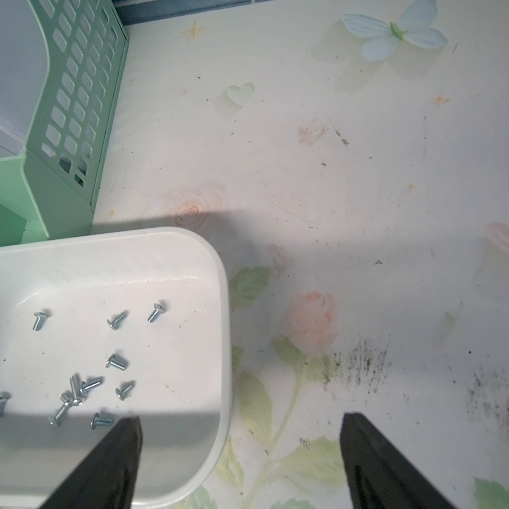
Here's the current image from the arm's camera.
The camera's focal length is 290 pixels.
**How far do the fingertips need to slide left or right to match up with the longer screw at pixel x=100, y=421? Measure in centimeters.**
left 11.1 cm

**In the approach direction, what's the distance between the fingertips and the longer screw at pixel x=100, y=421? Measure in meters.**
0.094 m

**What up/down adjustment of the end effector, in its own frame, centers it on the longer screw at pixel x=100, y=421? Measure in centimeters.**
down 12.8 cm

